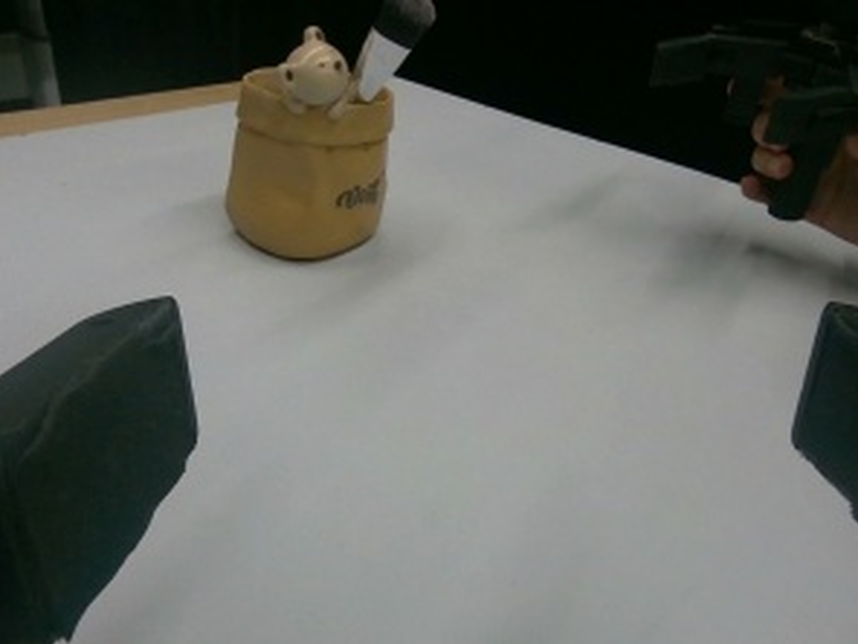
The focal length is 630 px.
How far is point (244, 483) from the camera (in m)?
0.203
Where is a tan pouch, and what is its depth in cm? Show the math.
Location: (305, 181)
Edge pixels: (234, 156), (383, 177)
Span in pixels = sqrt((383 - 234)^2 + (177 - 156)^2) = 150 px
Physical span: about 7.4 cm
Depth = focal length * physical span / span in pixels = 630 * 7.4 / 150 = 31.1 cm
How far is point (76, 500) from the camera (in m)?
0.061
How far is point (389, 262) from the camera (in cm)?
34.2
